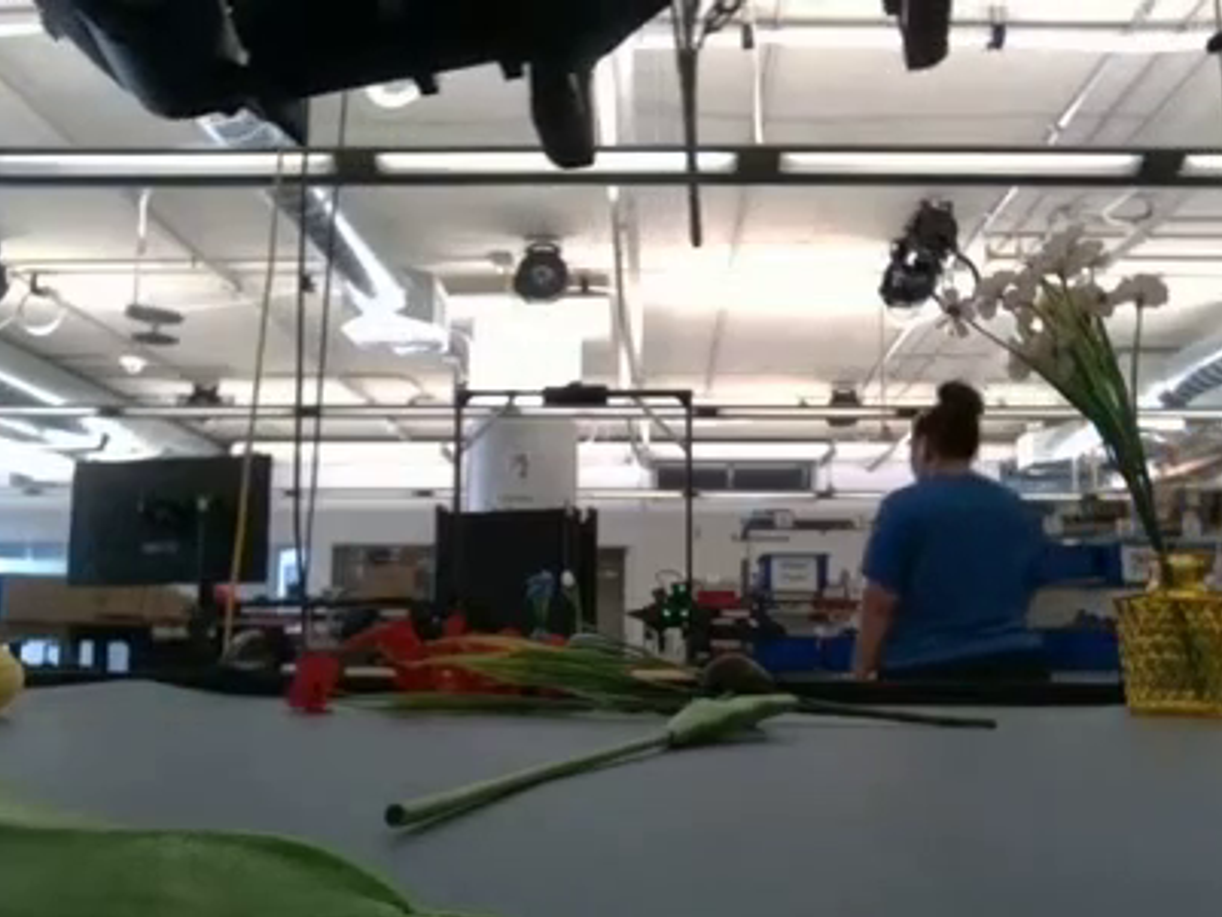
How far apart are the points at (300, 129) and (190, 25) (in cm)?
6.0
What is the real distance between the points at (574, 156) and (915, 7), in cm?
18.1
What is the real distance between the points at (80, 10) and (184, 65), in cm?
4.2
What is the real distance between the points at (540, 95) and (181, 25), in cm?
16.4
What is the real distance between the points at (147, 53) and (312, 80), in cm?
6.8
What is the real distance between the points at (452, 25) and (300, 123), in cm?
8.8
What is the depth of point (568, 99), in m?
0.517
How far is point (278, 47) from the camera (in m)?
0.443
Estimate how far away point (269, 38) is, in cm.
44.1
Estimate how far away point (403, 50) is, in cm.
44.7
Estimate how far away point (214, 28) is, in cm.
43.5
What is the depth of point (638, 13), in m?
0.451
